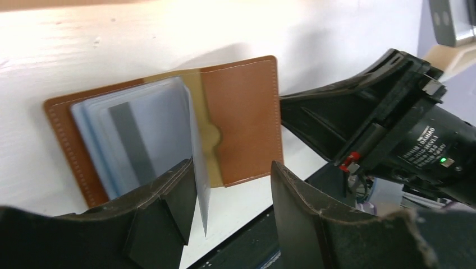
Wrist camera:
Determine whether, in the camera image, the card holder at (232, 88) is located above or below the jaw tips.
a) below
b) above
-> b
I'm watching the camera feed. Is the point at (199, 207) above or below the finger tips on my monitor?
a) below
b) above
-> a
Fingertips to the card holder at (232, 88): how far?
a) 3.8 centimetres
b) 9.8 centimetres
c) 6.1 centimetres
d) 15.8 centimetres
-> c
